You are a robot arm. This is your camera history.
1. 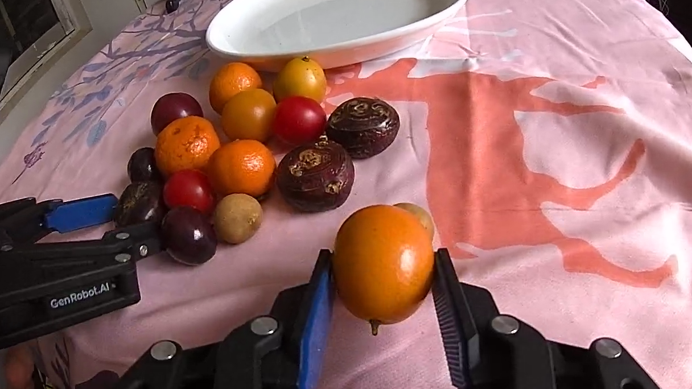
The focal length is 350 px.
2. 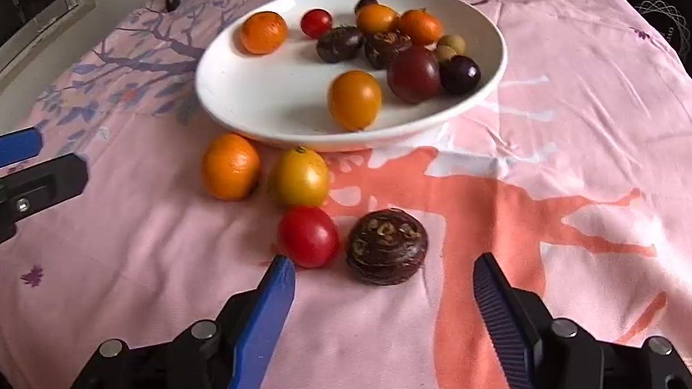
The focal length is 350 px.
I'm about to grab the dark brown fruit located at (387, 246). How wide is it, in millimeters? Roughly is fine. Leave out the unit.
40
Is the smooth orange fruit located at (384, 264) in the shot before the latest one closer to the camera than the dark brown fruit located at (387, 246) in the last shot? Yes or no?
yes
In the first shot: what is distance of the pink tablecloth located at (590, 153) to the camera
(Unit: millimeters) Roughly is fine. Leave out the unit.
174
